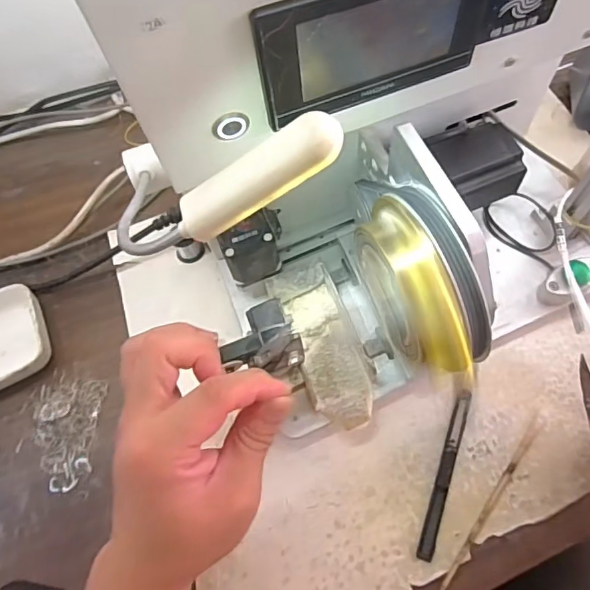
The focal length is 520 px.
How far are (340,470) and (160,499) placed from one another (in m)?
0.20

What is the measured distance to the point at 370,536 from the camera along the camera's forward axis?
43.4 cm

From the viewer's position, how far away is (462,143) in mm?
404

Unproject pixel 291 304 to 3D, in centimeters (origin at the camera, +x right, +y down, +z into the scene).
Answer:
(0.0, 0.4, 46.9)

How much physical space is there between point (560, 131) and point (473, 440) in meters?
0.36

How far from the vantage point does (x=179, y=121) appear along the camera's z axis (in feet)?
0.91

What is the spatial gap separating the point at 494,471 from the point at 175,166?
0.34 m

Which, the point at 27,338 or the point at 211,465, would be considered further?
the point at 27,338

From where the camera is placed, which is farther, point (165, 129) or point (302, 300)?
point (302, 300)

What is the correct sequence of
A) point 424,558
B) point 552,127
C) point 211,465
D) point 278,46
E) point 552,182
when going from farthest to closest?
point 552,127
point 552,182
point 424,558
point 211,465
point 278,46

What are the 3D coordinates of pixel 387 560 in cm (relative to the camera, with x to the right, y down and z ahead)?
(7.2, 19.1, 42.6)

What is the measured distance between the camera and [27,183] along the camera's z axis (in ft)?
1.93

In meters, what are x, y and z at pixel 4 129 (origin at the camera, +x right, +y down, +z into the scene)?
(-0.323, -0.190, 0.593)

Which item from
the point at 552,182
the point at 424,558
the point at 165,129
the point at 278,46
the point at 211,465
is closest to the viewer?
the point at 278,46

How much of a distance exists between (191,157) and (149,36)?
0.290 ft

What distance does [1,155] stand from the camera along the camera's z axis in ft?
1.97

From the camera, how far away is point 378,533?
1.421 ft

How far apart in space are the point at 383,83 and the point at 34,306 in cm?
37.7

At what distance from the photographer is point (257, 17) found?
22.4 centimetres

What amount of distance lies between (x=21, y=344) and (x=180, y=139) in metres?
0.31

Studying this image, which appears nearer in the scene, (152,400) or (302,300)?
(152,400)

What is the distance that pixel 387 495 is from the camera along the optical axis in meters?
0.44

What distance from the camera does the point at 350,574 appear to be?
42.8cm
